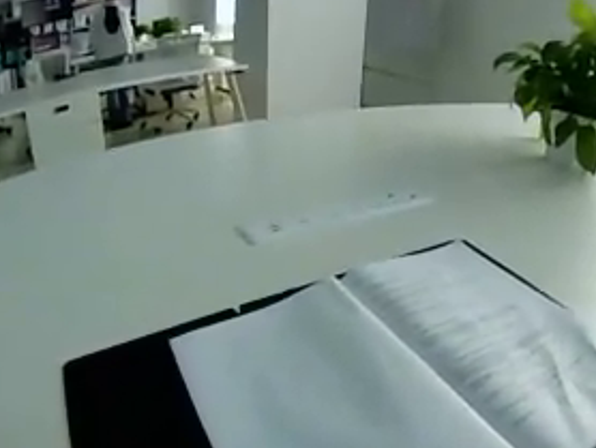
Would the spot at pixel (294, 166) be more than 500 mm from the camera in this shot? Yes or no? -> yes
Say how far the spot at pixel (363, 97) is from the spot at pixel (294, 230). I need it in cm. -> 351.5 cm
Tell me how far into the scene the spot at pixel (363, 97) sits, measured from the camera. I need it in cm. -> 387.3 cm
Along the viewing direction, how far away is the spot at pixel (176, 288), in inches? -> 19.0 in
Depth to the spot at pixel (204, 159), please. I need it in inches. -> 34.5 in
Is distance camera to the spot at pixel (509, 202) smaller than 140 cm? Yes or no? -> yes
